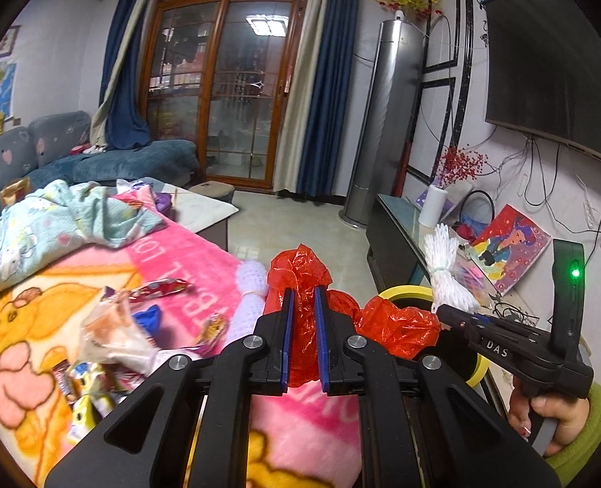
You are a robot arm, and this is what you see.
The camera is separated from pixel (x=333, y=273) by 54.7 inches.
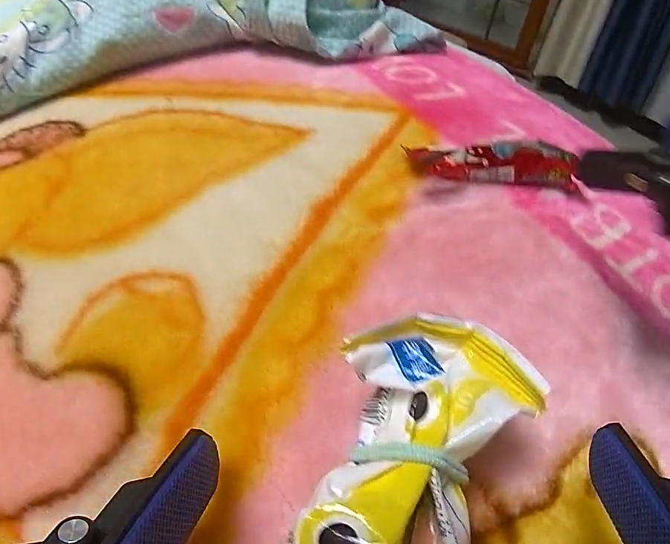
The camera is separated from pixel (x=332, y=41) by 12.9 inches.
